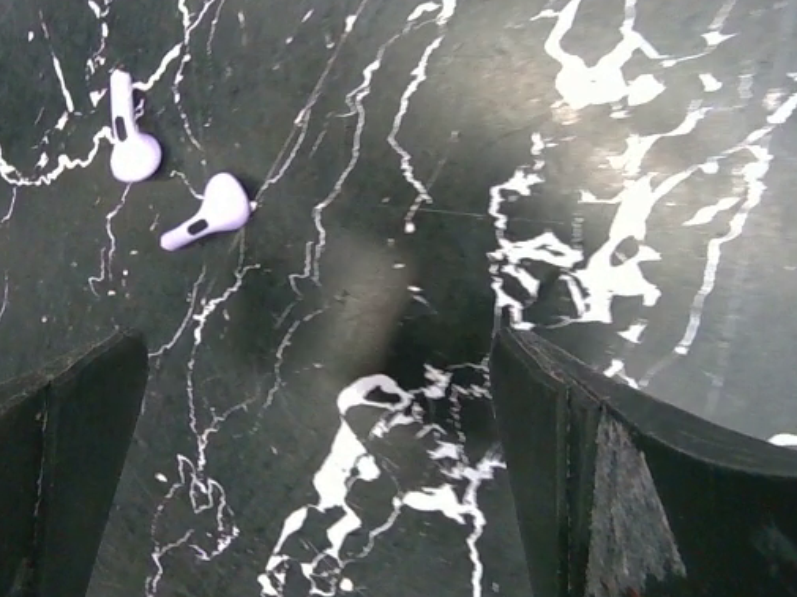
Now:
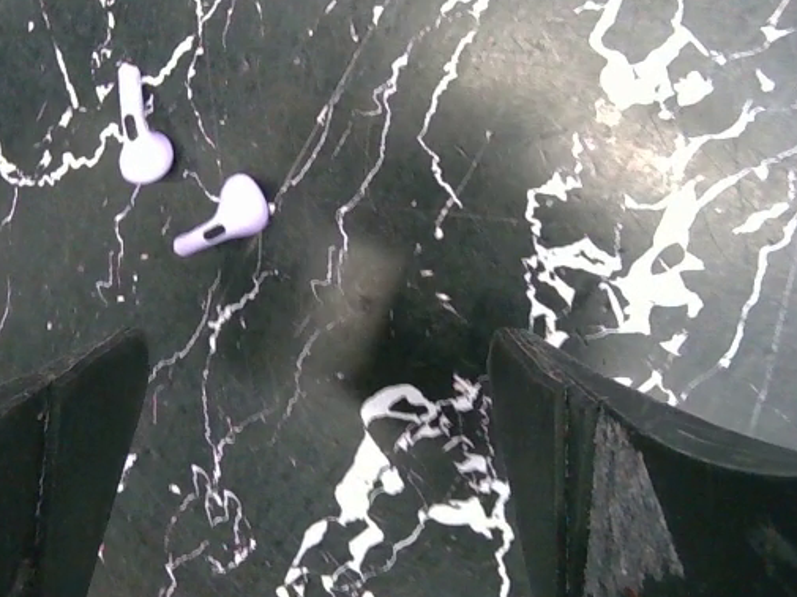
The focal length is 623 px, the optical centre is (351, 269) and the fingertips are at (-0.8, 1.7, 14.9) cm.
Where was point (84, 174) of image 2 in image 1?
[78, 174]
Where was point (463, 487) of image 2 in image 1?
[435, 473]
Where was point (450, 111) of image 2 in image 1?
[419, 112]
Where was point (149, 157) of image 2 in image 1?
[138, 157]
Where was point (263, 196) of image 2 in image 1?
[245, 194]
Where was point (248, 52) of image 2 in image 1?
[231, 59]
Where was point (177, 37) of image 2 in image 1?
[166, 45]
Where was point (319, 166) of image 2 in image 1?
[297, 165]
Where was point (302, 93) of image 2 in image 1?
[281, 97]
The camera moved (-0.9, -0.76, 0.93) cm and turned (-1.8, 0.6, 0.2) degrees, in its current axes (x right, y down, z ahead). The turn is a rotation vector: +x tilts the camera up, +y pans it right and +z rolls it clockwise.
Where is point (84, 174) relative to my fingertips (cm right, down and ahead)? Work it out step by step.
Match in image 1: (78, 174)
Lens distortion: small
Without the rotation = (78, 174) rotated by (1.8, -0.6, -0.2) degrees = (68, 154)
Disparity in y = 154 - 174 = -20 px
Pixels from centre = 154 - 269 = -115 px
Depth = (focal length × move down - pixels from centre × move ahead) / disparity = (623 × (-0.76) - (-115) × 0.93) / (-20) = (-473.48 - (-106.95)) / (-20) = -366.53 / (-20) = 18.3 cm
Right of the camera = (x - centre x) × depth / focal length = (84 - 351) × 18.3 / 623 = -7.8 cm
Down from the camera = (y - centre y) × depth / focal length = (174 - 269) × 18.3 / 623 = -2.8 cm
Offset = (right, down, depth) - fingertips = (-7.8, -2.8, 18.3) - (-0.8, 1.7, 14.9) = (-7.0, -4.5, 3.4) cm
Between the fingers? no
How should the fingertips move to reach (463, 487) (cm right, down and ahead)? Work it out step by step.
Match in image 1: (435, 473)
Lens distortion: small
Without the rotation = (435, 473) rotated by (1.8, -0.6, -0.2) degrees = (428, 451)
Disparity in y = 451 - 487 = -36 px
Pixels from centre = 451 - 269 = 182 px
Depth = (focal length × move down - pixels from centre × move ahead) / disparity = (623 × (-0.76) - 182 × 0.93) / (-36) = (-473.48 - 169.26) / (-36) = -642.74 / (-36) = 17.9 cm
Right of the camera = (x - centre x) × depth / focal length = (463 - 351) × 17.9 / 623 = 3.2 cm
Down from the camera = (y - centre y) × depth / focal length = (487 - 269) × 17.9 / 623 = 6.3 cm
Offset = (right, down, depth) - fingertips = (3.2, 6.3, 17.9) - (-0.8, 1.7, 14.9) = (4.0, 4.6, 3.0) cm
Between the fingers? no
